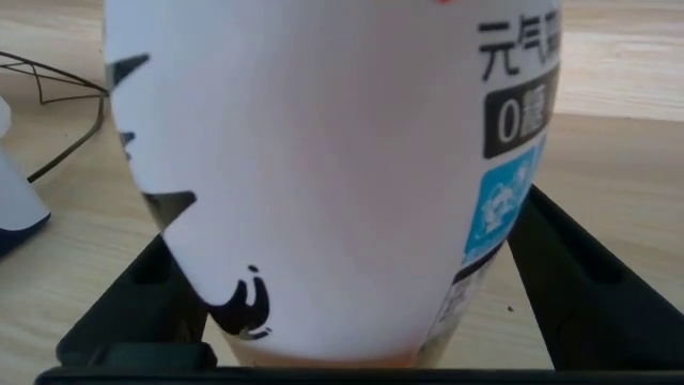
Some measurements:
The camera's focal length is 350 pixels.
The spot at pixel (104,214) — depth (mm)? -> about 274 millimeters
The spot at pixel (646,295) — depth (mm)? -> about 73 millimeters
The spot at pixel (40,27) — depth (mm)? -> about 503 millimeters
